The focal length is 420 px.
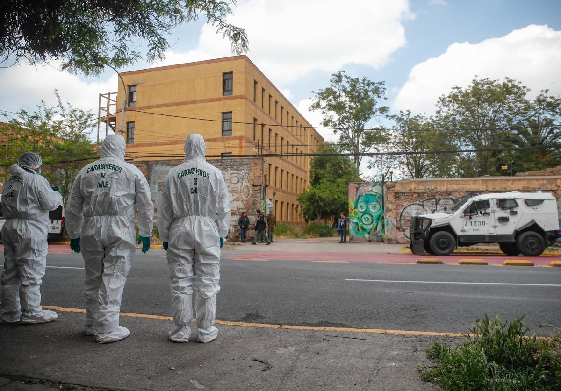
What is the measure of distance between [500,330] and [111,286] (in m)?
3.50

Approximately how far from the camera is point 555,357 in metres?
2.97

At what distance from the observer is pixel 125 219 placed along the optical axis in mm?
4113

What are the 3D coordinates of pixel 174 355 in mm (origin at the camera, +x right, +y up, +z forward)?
(-911, -1374, 3600)

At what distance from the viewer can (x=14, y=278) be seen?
469 cm

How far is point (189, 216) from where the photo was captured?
4.07 m

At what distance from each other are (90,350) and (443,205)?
2004 cm

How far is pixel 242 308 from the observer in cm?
555

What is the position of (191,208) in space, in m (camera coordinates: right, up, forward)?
(-0.87, -0.12, 4.09)

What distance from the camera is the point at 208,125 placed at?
112ft

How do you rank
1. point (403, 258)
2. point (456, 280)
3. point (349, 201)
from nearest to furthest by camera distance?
point (456, 280) < point (403, 258) < point (349, 201)

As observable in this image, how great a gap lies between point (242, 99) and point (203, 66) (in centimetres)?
482

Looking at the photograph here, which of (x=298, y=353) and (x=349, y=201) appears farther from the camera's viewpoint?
(x=349, y=201)

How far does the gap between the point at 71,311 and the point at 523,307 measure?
5846 millimetres

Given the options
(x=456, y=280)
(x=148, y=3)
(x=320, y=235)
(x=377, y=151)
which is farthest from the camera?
(x=377, y=151)

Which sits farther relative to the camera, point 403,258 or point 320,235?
point 320,235

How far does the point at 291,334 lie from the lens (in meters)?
4.26

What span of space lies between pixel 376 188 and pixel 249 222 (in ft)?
24.7

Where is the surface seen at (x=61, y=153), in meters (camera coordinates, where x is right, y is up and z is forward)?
(-11.31, 2.15, 21.73)

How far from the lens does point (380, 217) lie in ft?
75.7

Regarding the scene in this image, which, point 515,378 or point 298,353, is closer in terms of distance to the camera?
point 515,378

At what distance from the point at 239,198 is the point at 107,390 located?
22.3m

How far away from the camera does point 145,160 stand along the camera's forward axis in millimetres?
30391
